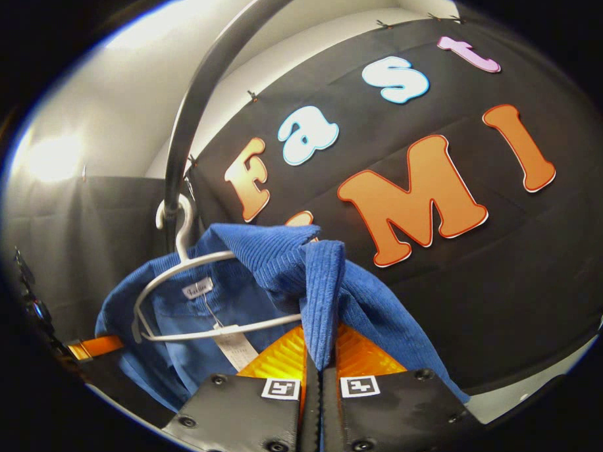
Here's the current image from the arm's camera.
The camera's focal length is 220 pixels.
Q: Of the jacket @ <314, 276> and pixel <173, 195>, which has the smaller depth?
[1] pixel <173, 195> [2] the jacket @ <314, 276>
A: [2] the jacket @ <314, 276>
Q: Looking at this photo, what's the depth of pixel <425, 349>?
[1] 0.123m [2] 0.184m
A: [1] 0.123m
Q: How far away from the viewer does pixel <296, 78> sit?
[1] 0.716m [2] 1.574m [3] 1.061m
A: [1] 0.716m
Q: Say the depth of the rail @ <203, 93>.
[1] 0.052m [2] 0.092m
A: [2] 0.092m
Q: Which of pixel <383, 229> or pixel <253, 288> is the shorter distance from the camera?
[1] pixel <383, 229> [2] pixel <253, 288>
A: [2] pixel <253, 288>
